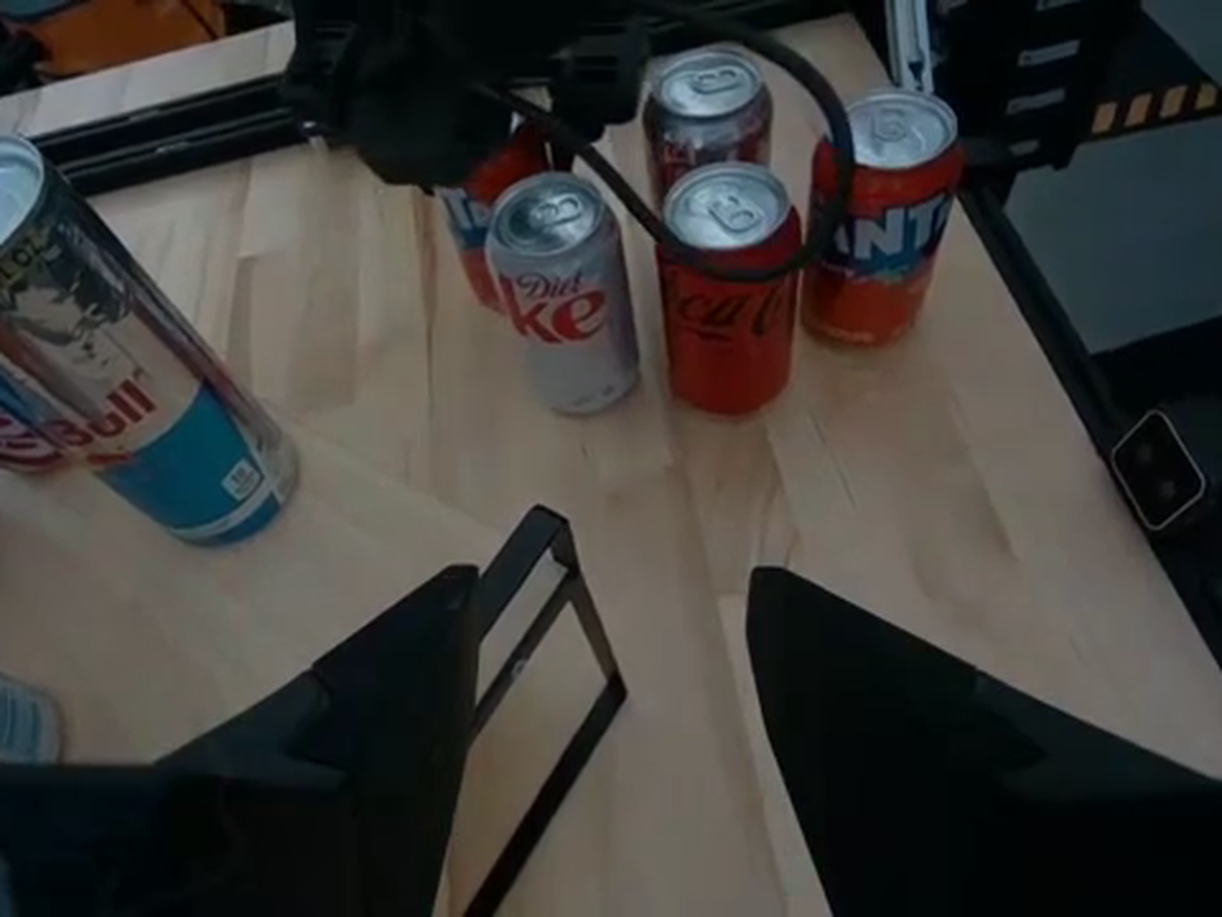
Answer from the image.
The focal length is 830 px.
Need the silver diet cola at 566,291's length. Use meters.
Around 0.127 meters, longest side.
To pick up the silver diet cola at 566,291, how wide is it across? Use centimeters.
Somewhere near 5.9 centimeters.
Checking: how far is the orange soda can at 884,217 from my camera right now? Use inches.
Roughly 14.5 inches.
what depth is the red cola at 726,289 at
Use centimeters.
Around 36.1 centimeters.
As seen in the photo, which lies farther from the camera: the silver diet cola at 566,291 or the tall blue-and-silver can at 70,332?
The silver diet cola is the farther one.
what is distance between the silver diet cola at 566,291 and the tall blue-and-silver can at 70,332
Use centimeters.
My estimate is 22.2 centimeters.
